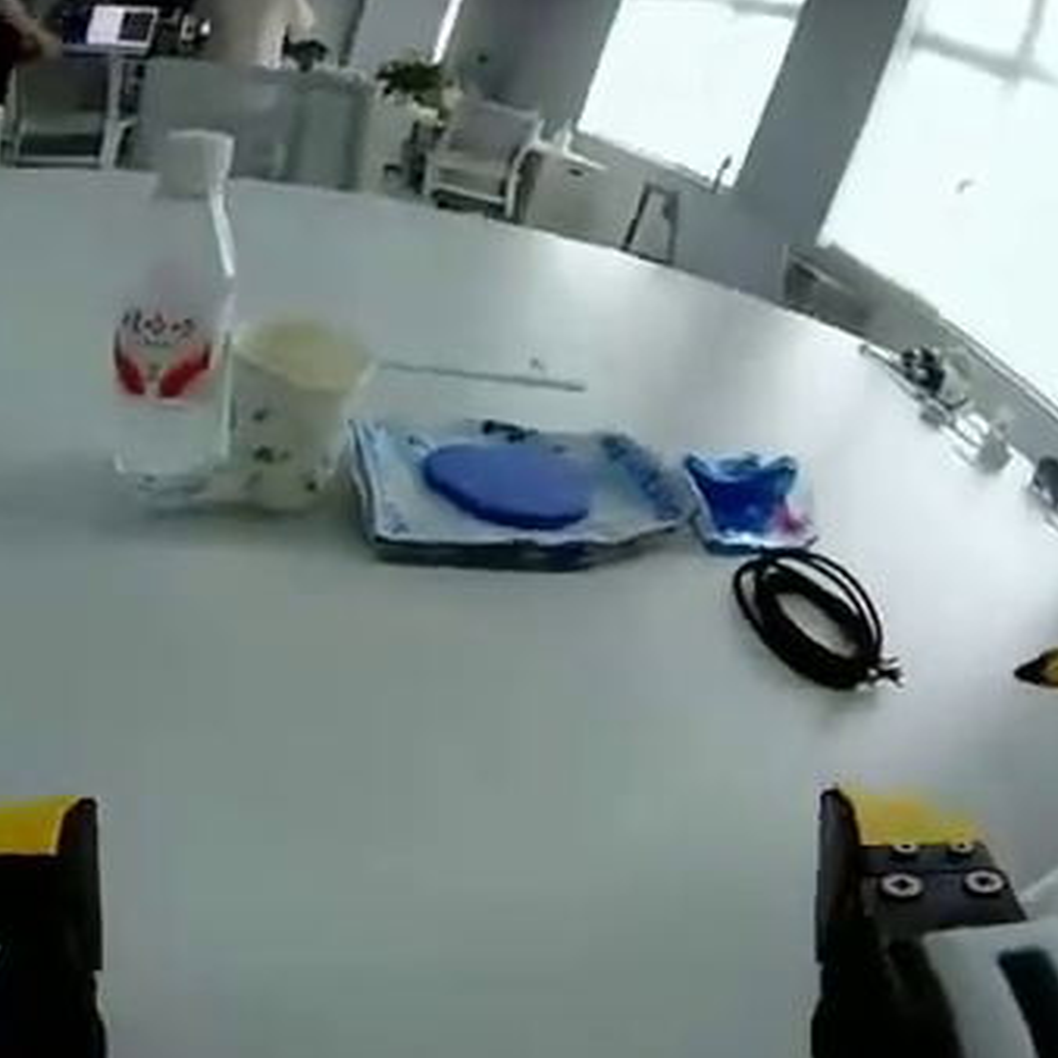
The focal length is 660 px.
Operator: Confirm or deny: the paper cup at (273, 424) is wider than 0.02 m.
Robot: yes
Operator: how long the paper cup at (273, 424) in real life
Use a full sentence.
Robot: In real life, the paper cup at (273, 424) is about 0.093 m long.
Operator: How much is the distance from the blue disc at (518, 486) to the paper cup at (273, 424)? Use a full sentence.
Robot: The straight-line distance between the blue disc at (518, 486) and the paper cup at (273, 424) is 0.156 m.
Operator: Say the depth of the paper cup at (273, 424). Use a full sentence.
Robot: The paper cup at (273, 424) has a depth from the camera of 0.293 m.
